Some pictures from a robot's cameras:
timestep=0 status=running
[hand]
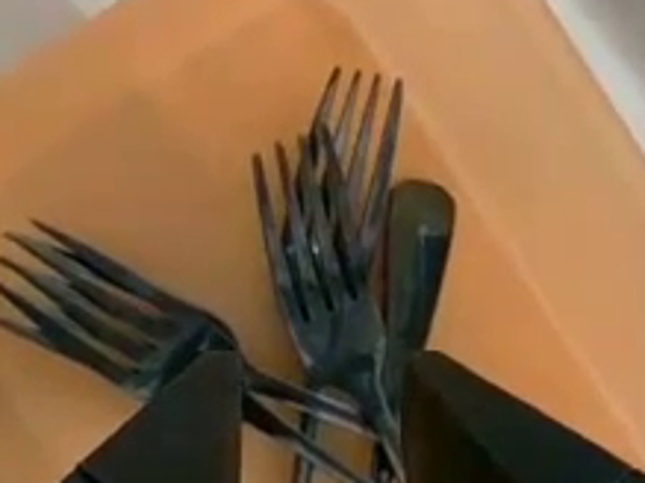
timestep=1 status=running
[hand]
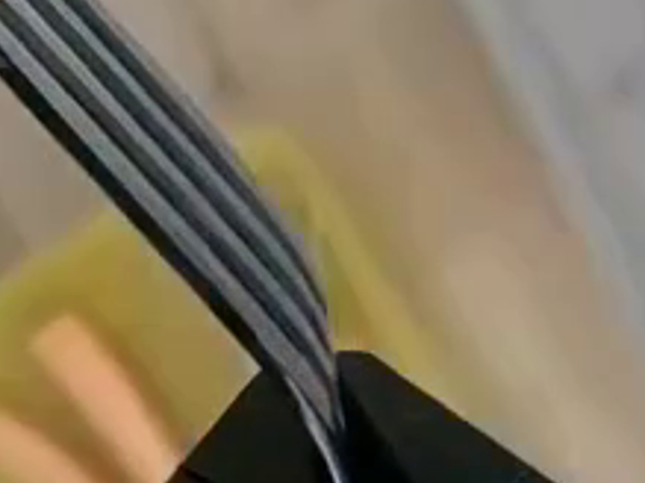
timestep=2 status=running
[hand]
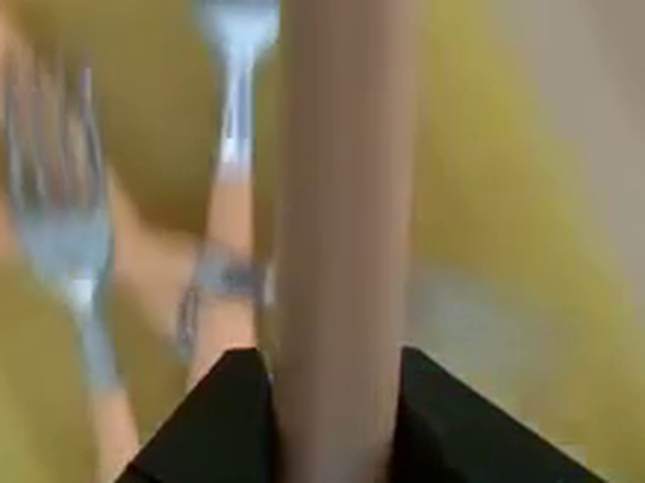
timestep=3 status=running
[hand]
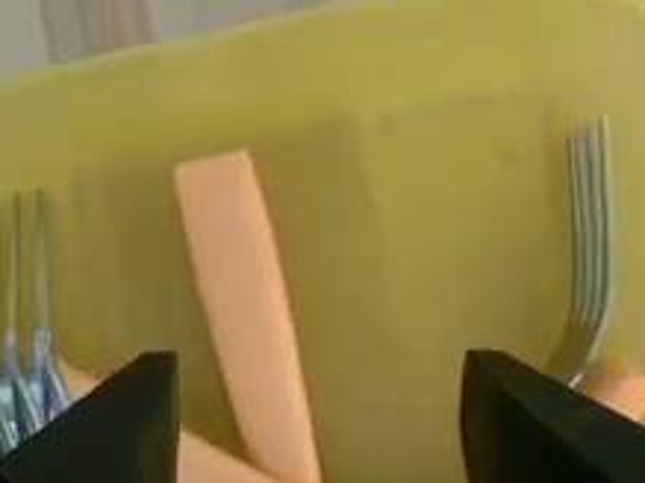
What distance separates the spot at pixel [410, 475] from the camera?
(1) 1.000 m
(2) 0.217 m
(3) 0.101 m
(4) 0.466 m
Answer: (2) 0.217 m
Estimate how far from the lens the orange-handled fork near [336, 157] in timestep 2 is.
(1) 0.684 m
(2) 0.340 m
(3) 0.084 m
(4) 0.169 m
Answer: (3) 0.084 m
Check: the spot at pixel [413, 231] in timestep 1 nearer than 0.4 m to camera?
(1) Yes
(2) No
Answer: (1) Yes
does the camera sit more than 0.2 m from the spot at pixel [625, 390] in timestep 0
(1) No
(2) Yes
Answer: (2) Yes
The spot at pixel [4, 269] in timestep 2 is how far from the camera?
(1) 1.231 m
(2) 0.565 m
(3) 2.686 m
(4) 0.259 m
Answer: (4) 0.259 m
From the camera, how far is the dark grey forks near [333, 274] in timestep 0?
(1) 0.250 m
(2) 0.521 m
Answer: (1) 0.250 m
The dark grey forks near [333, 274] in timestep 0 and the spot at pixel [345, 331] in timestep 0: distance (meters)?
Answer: 0.015 m
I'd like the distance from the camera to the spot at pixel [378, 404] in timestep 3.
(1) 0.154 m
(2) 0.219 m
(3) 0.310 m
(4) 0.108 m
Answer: (2) 0.219 m
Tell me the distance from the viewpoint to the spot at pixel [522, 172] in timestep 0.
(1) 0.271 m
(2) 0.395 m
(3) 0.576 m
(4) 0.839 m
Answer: (1) 0.271 m
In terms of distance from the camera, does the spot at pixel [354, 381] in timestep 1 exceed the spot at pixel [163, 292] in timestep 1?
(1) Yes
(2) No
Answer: (2) No
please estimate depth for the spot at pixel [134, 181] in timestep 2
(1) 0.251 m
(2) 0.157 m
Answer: (1) 0.251 m
